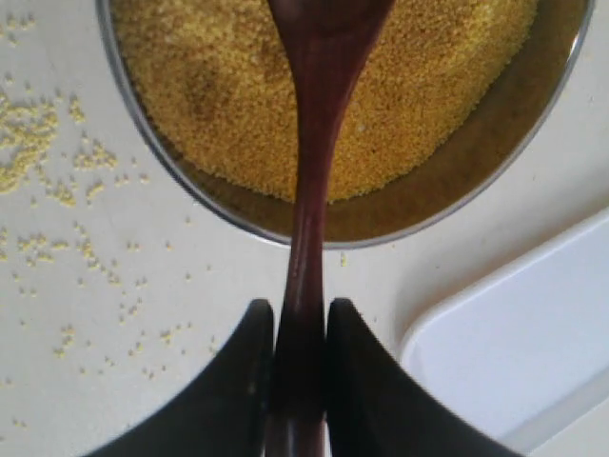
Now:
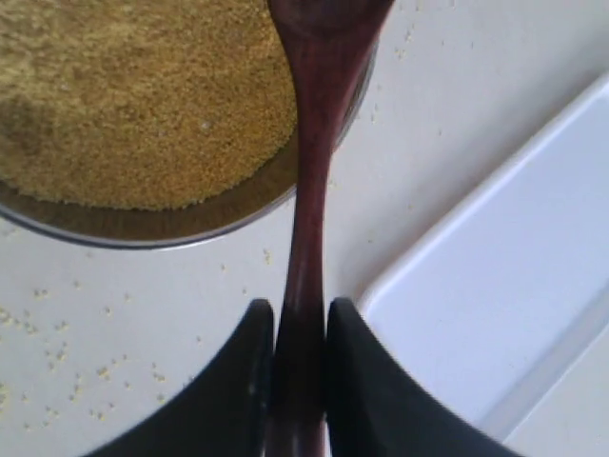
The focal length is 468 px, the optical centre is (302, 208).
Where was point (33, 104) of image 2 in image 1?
[222, 70]
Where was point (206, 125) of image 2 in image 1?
[361, 128]
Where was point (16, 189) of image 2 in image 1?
[182, 154]
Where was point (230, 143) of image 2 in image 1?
[375, 151]
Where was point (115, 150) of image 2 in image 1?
[275, 135]
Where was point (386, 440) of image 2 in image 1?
on the gripper
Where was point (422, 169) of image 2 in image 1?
[510, 209]
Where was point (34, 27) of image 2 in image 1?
out of view
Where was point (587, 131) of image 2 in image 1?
out of view
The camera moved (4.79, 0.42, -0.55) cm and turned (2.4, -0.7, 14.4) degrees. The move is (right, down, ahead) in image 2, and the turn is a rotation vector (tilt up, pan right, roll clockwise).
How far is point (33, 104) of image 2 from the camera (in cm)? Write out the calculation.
Match in image 1: (222, 70)
Lens distortion: small
Without the rotation = (222, 70) rotated by (-2.4, 0.7, -14.4) degrees = (200, 114)
Disparity in x = 200 - 33 = 167 px
Pixels from centre = 200 - 302 = -102 px
Depth = (focal length × move right - pixels from centre × move ahead) / disparity = (468 × 4.79 - (-102) × (-0.55)) / 167 = (2241.72 - 56.1) / 167 = 2185.62 / 167 = 13.1 cm
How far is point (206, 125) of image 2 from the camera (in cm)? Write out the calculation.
Match in image 1: (361, 128)
Lens distortion: small
Without the rotation = (361, 128) rotated by (-2.4, 0.7, -14.4) degrees = (347, 135)
Disparity in x = 347 - 206 = 141 px
Pixels from centre = 347 - 302 = 45 px
Depth = (focal length × move right - pixels from centre × move ahead) / disparity = (468 × 4.79 - 45 × (-0.55)) / 141 = (2241.72 - (-24.75)) / 141 = 2266.47 / 141 = 16.1 cm
